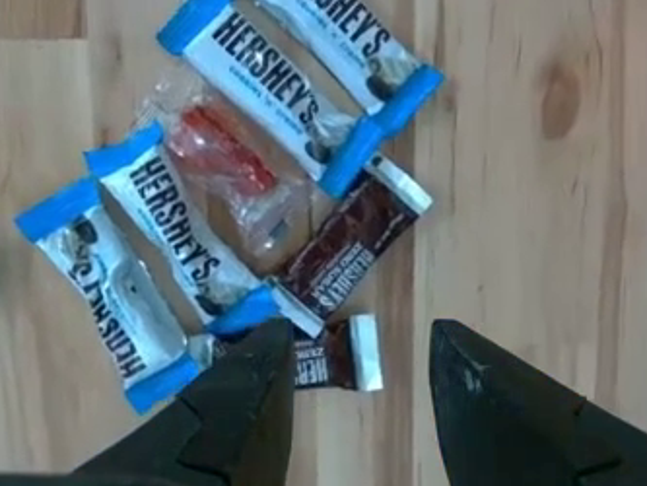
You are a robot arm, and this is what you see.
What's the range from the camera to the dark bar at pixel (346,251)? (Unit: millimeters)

That's 259 mm.

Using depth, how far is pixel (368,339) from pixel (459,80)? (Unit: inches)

It comes to 5 in.

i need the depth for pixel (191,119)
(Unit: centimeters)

It's roughly 24 cm from the lens.

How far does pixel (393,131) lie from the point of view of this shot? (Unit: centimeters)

Depth: 26 cm.

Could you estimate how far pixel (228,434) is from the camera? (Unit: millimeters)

Roughly 66 mm from the viewpoint.

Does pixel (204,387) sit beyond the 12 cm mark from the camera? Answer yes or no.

no

